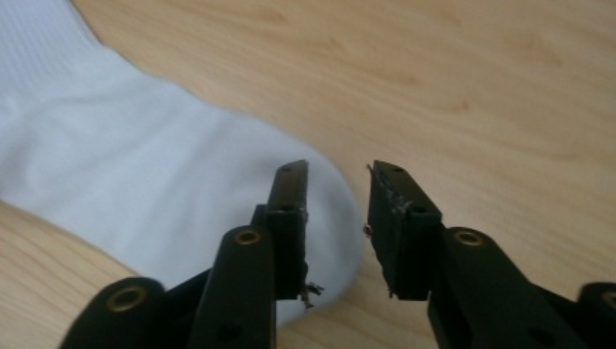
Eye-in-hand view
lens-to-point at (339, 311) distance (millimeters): 136
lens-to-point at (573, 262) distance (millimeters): 155
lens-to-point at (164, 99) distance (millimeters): 160
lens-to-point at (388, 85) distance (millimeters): 178
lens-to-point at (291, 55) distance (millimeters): 177
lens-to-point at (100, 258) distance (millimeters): 133
